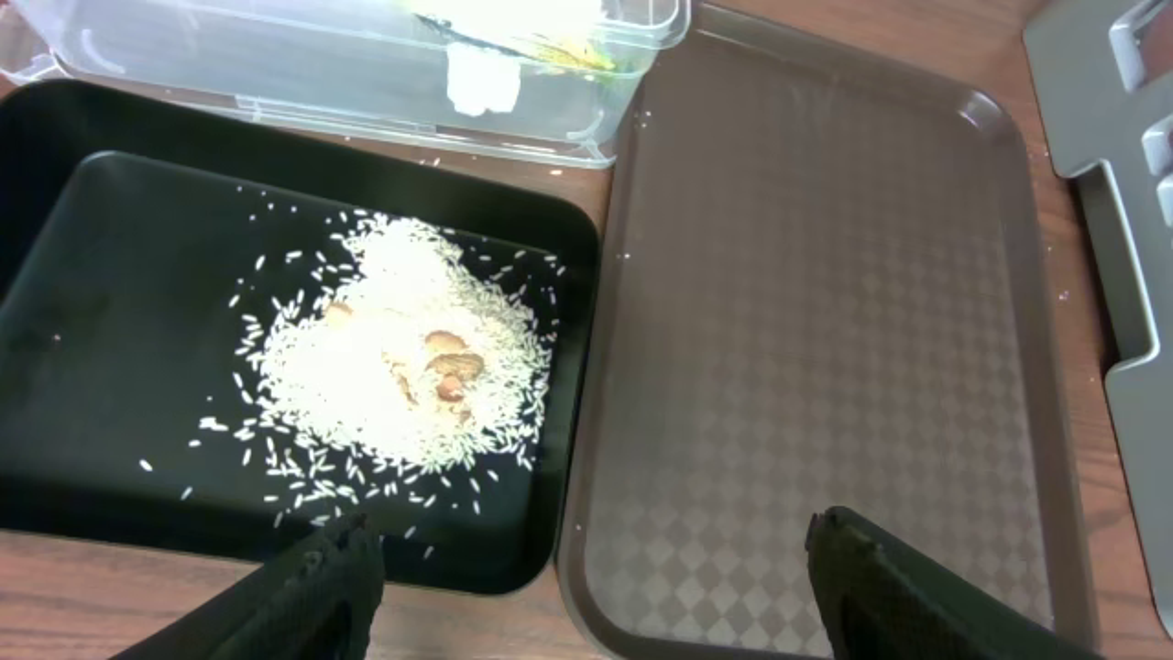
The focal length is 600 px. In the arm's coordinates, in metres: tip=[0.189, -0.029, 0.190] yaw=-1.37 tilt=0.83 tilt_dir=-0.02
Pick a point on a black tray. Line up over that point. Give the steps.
Black tray: pixel (136, 175)
Going straight down, the gripper lands at: (485, 545)
Error right in the image ≈ -0.185 m
Error up in the image ≈ 0.172 m
Image right, in the arm's axes = (cos(yaw), sin(yaw)) = (cos(-1.37), sin(-1.37)) = (0.199, -0.980)
Image up, in the arm's axes = (-sin(yaw), cos(yaw)) = (0.980, 0.199)
Move = error right × image right + error up × image up = -0.185 × (0.199, -0.980) + 0.172 × (0.980, 0.199) = (0.132, 0.216) m
Goal = tip + move = (0.189, -0.029) + (0.132, 0.216) = (0.321, 0.187) m
Distance to move = √(0.132² + 0.216²) = 0.253 m
Lined up before the move (within 0.02 m)? 0.253 ≥ 0.02, so no
